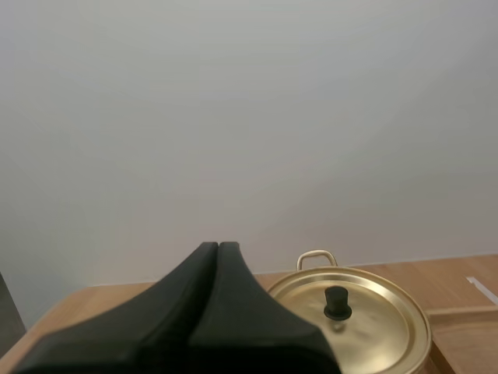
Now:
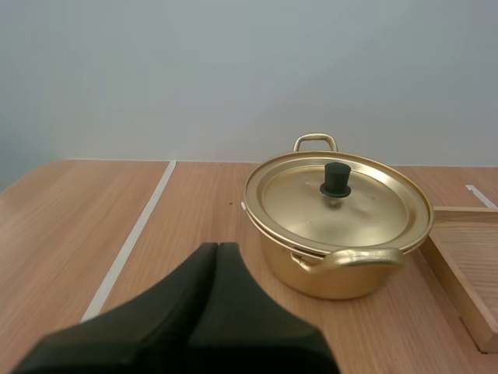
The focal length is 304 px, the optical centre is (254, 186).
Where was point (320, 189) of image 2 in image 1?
[324, 312]
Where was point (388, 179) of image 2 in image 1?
[386, 292]
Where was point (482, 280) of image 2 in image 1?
out of view
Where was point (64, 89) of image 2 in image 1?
[92, 226]
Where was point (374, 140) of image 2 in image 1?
[371, 242]
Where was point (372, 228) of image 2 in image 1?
[375, 351]
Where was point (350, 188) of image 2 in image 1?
[351, 309]
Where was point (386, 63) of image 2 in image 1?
[368, 178]
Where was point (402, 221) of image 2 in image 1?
[404, 338]
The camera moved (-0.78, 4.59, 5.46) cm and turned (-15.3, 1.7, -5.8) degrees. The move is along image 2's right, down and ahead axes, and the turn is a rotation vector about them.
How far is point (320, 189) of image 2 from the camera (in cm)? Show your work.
Same point in image 1: (324, 312)
Lens distortion: small
With the camera's turn undone = (324, 312) rotated by (15.3, -1.7, 5.8) degrees = (302, 229)
Parallax in y = 229 - 189 = 40 px
Pixels from centre = 229 - 186 = 43 px
Depth = (focal length * move down - pixels from centre * move ahead) / parallax = (304 * 4.59 - 43 * 5.46) / 40 = (1395.36 - 234.78) / 40 = 1160.58 / 40 = 29.0 cm
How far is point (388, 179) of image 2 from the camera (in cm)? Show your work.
Same point in image 1: (386, 292)
Lens distortion: small
With the camera's turn undone = (386, 292) rotated by (15.3, -1.7, 5.8) degrees = (361, 218)
Parallax in y = 218 - 179 = 39 px
Pixels from centre = 218 - 186 = 32 px
Depth = (focal length * move down - pixels from centre * move ahead) / parallax = (304 * 4.59 - 32 * 5.46) / 39 = (1395.36 - 174.72) / 39 = 1220.64 / 39 = 31.3 cm
